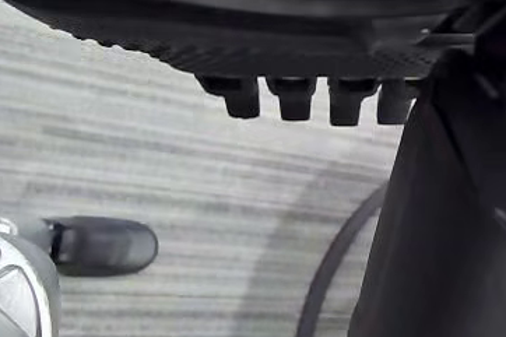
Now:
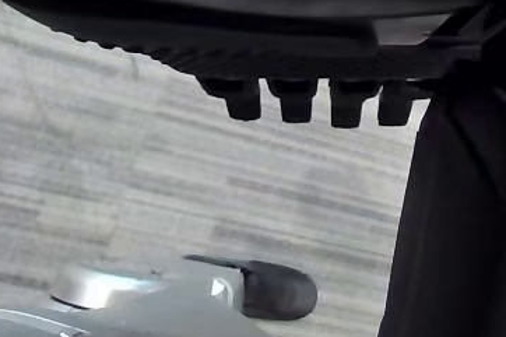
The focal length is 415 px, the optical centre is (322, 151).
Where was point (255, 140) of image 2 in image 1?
[76, 84]
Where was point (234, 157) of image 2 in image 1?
[48, 103]
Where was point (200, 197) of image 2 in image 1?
[7, 151]
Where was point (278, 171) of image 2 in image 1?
[107, 116]
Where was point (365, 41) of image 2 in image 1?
on the gripper
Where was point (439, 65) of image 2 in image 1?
on the gripper
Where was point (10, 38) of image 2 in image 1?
out of view
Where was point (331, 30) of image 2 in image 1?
on the gripper
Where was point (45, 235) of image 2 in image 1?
out of view
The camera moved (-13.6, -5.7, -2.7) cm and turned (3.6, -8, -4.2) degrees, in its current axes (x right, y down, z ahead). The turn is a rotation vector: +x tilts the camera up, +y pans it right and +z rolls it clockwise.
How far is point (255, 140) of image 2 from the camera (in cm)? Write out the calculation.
In image 1: (76, 84)
Lens distortion: small
Without the rotation = (76, 84) rotated by (-3.6, 8, 4.2) degrees = (155, 100)
Disparity in x = 155 - 255 = -100 px
Pixels from centre = 155 - 322 = -167 px
Depth = (focal length × move right - pixels from centre × move ahead) / disparity = (415 × (-13.6) - (-167) × (-2.7)) / (-100) = (-5644 - 450.9) / (-100) = -6094.9 / (-100) = 60.9 cm
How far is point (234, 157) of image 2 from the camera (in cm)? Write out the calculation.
In image 1: (48, 103)
Lens distortion: small
Without the rotation = (48, 103) rotated by (-3.6, 8, 4.2) degrees = (129, 116)
Disparity in x = 129 - 234 = -105 px
Pixels from centre = 129 - 322 = -193 px
Depth = (focal length × move right - pixels from centre × move ahead) / disparity = (415 × (-13.6) - (-193) × (-2.7)) / (-105) = (-5644 - 521.1) / (-105) = -6165.1 / (-105) = 58.7 cm
